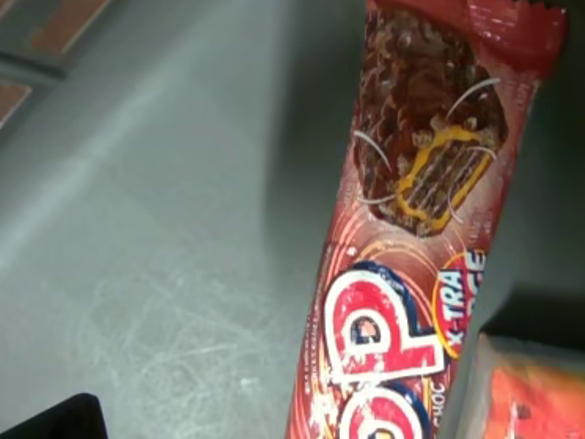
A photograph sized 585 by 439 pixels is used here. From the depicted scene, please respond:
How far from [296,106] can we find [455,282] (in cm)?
6.4

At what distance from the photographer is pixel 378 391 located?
13.7cm

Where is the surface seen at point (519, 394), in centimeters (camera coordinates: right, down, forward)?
(5.8, 4.5, 12.4)

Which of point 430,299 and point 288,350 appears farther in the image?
point 288,350

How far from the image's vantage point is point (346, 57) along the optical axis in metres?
0.139

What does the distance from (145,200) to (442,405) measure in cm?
10.4

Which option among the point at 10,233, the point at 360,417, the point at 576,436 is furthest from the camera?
the point at 10,233

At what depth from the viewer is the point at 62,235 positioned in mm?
160

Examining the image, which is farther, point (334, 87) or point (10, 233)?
point (10, 233)

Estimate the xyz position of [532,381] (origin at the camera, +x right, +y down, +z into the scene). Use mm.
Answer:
(62, 42, 124)

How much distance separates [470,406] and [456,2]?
10.8 cm

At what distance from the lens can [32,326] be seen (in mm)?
168

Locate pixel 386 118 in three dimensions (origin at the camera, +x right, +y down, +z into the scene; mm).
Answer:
(23, -25, 126)

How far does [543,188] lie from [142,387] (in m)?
0.136

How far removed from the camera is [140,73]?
0.482 feet

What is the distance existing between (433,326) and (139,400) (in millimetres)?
98

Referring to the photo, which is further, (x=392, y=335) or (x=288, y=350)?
(x=288, y=350)

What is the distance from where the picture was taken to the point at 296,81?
0.142 metres

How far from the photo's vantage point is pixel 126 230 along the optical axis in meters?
0.156

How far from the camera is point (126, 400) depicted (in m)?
0.167

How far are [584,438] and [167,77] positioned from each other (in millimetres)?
145

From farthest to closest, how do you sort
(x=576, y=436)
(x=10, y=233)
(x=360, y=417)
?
(x=10, y=233) > (x=360, y=417) > (x=576, y=436)

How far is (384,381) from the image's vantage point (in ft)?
0.445
